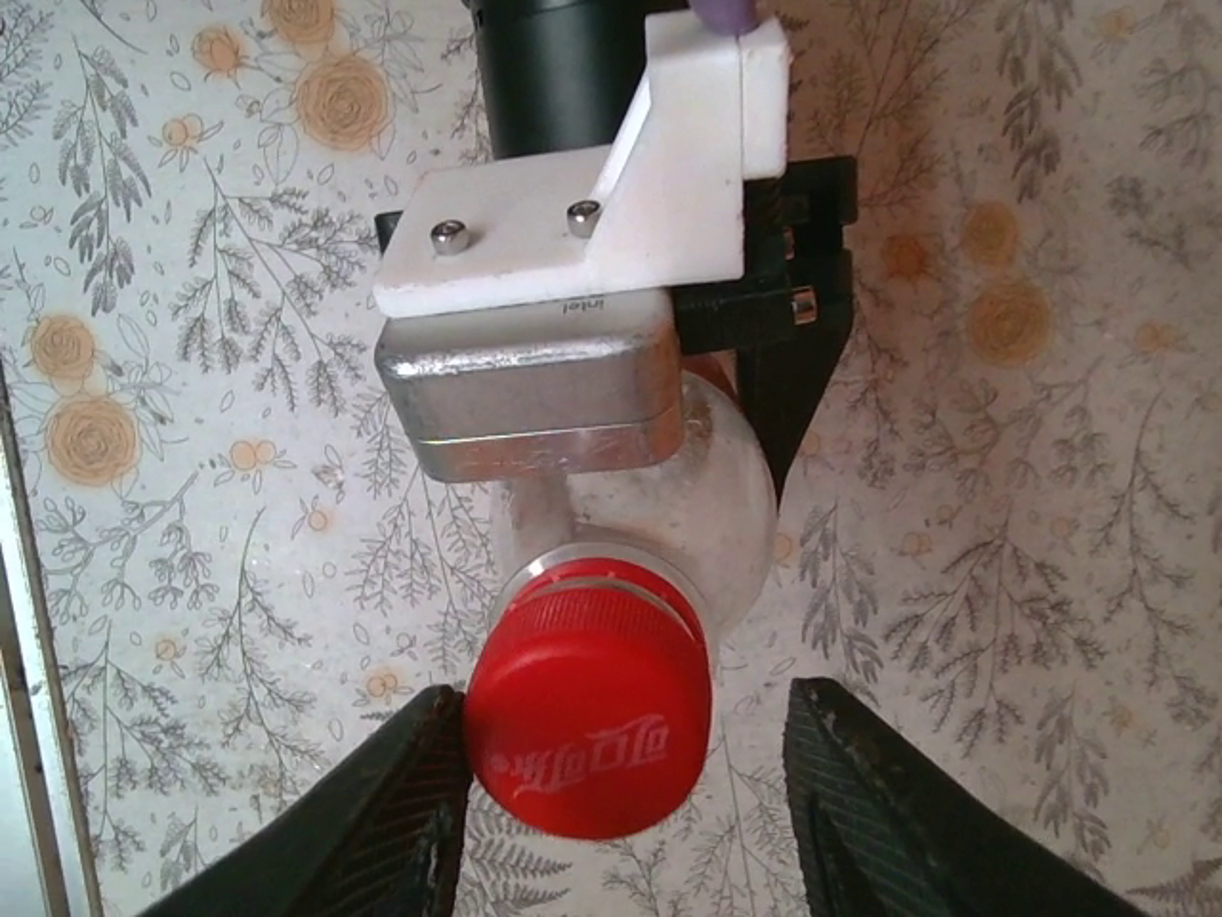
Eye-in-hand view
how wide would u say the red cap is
2.8 cm

